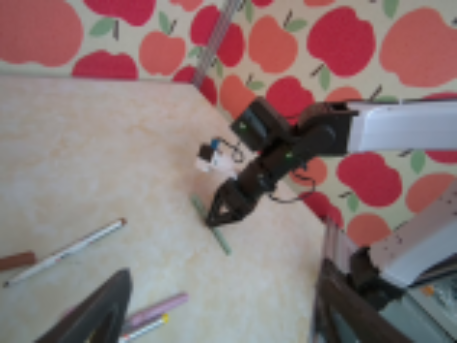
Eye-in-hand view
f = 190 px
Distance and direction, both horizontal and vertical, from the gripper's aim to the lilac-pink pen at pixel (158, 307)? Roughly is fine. 0.09 m to the left and 0.18 m down in the gripper frame.
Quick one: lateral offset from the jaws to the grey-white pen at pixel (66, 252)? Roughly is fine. Approximately 0.19 m to the left.
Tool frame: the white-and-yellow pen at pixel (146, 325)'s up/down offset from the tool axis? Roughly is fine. Roughly 0.18 m down.
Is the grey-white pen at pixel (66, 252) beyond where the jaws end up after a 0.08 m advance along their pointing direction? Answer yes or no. yes
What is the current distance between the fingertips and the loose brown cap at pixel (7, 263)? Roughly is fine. About 0.26 m.
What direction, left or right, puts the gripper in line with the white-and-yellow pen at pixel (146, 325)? For the white-and-yellow pen at pixel (146, 325), it's left.
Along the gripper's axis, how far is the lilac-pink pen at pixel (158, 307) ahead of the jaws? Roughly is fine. Looks like 0.09 m.
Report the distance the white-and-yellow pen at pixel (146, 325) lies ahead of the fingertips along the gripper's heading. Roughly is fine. 0.07 m more.
